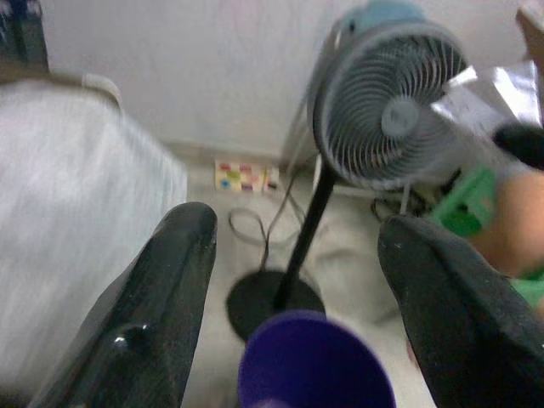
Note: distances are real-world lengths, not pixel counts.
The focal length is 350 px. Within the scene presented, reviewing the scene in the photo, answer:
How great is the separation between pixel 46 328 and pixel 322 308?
0.943 m

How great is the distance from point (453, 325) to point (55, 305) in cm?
16.6

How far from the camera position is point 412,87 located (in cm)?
52.6

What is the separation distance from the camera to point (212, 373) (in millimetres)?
843

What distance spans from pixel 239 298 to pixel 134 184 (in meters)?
0.811

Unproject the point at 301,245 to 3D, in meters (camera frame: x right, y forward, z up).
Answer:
(0.057, 0.837, -0.096)

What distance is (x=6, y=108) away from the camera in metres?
0.193

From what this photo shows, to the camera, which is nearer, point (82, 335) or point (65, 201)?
point (82, 335)

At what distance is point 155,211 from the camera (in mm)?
249

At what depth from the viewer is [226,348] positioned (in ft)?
2.927

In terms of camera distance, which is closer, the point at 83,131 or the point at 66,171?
the point at 66,171

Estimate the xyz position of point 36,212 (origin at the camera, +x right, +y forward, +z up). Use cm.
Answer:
(-11.0, 15.8, -0.3)

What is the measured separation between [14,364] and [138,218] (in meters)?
0.097

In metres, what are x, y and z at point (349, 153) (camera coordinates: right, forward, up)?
(0.118, 0.567, 0.085)

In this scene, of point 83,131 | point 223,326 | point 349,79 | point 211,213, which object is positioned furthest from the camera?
point 223,326

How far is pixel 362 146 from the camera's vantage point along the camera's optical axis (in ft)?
1.851

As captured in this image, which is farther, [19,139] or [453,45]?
[453,45]

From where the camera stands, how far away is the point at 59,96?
23.0 centimetres

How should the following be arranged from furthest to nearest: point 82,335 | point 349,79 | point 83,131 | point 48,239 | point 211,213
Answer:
point 349,79 > point 83,131 > point 48,239 > point 211,213 > point 82,335

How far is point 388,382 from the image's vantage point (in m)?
0.607

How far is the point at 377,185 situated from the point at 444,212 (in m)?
0.672

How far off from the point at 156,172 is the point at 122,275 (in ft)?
0.727

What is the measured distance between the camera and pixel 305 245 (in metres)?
0.835
